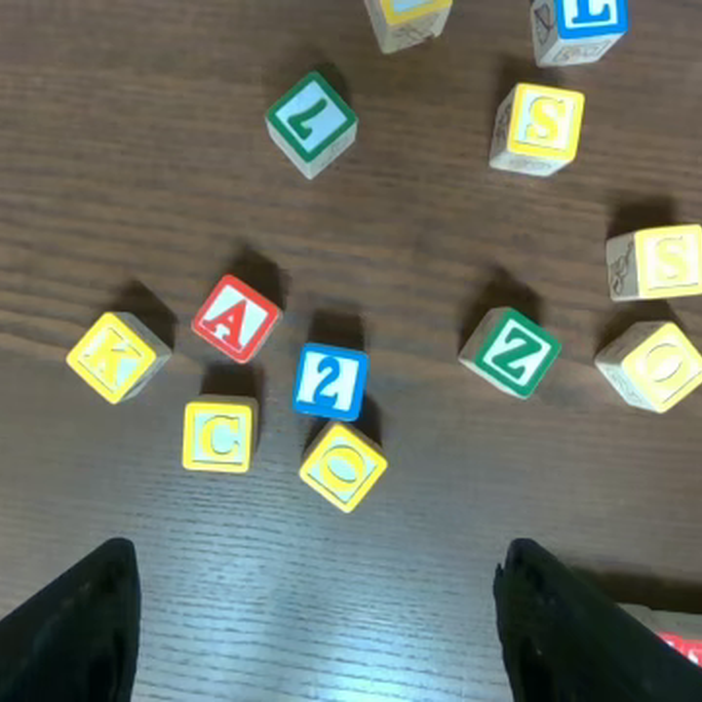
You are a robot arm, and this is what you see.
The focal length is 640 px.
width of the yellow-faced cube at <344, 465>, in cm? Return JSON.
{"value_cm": 3.1}
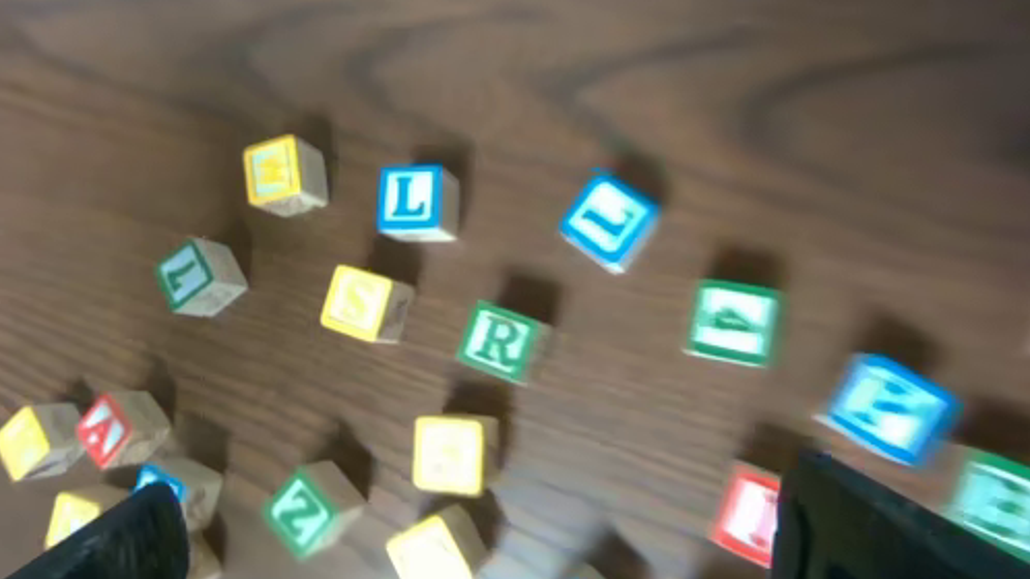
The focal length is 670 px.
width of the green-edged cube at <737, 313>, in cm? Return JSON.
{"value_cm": 3.0}
